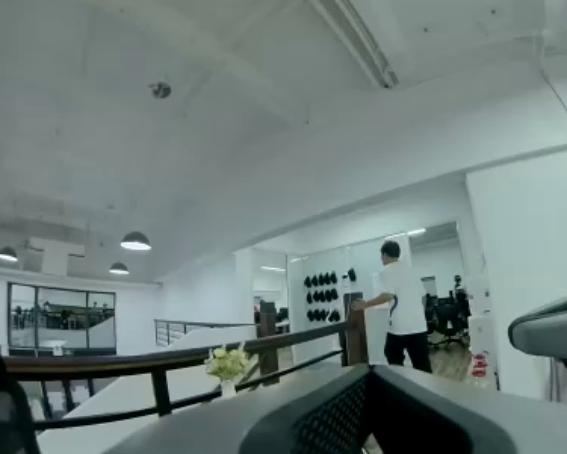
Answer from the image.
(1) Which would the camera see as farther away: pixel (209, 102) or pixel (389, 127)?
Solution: pixel (209, 102)
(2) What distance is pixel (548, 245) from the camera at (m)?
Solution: 0.85
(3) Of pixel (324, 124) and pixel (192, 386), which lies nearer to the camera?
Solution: pixel (192, 386)
